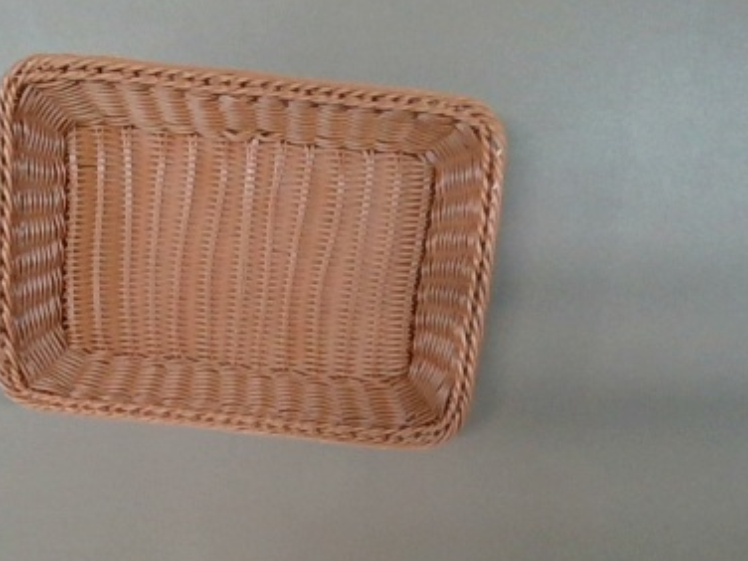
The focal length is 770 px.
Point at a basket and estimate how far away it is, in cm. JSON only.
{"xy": [233, 249], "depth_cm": 58.9}
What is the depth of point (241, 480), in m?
0.63
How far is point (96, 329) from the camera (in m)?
0.60
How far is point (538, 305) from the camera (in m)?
0.60
